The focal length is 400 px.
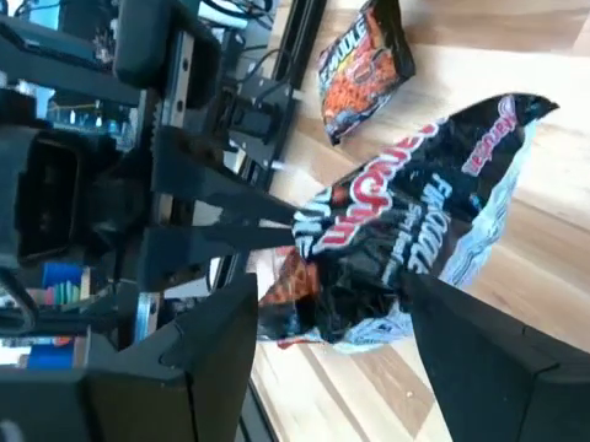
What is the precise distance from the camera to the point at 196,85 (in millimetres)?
215

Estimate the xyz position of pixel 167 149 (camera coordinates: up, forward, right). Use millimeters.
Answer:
(31, 172, -55)

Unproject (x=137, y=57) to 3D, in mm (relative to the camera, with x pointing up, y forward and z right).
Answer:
(70, 171, -68)

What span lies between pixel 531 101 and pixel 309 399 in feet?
1.399

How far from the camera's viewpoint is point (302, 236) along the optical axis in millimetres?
135

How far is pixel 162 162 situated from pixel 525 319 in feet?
0.810

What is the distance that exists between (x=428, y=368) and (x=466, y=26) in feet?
1.095

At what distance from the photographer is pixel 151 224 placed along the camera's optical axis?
189 mm

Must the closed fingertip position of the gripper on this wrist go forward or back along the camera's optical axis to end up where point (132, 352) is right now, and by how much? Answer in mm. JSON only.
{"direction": "back", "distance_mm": 46}

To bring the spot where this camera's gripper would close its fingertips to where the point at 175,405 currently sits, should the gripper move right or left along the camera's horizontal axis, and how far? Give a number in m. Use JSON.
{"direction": "left", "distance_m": 0.028}

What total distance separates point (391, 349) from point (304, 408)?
169mm

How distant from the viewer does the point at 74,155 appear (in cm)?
17.0

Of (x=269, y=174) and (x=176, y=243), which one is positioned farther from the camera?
(x=269, y=174)

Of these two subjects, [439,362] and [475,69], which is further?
[475,69]

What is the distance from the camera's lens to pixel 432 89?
362 millimetres

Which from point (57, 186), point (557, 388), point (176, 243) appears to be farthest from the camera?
point (176, 243)

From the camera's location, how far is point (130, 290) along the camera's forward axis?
195mm

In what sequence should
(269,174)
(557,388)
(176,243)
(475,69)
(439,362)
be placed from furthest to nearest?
1. (269,174)
2. (475,69)
3. (176,243)
4. (439,362)
5. (557,388)

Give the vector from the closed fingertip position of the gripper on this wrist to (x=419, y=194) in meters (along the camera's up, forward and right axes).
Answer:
(0.028, 0.017, 0.028)

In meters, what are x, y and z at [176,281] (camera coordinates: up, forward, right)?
(-0.029, 0.189, -0.056)

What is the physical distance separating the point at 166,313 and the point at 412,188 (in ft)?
0.486

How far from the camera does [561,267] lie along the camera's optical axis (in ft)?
0.812

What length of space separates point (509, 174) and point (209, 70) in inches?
6.37

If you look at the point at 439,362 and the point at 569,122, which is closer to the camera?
the point at 439,362

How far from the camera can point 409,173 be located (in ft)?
0.419

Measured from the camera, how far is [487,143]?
127mm

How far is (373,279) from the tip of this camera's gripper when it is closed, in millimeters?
19
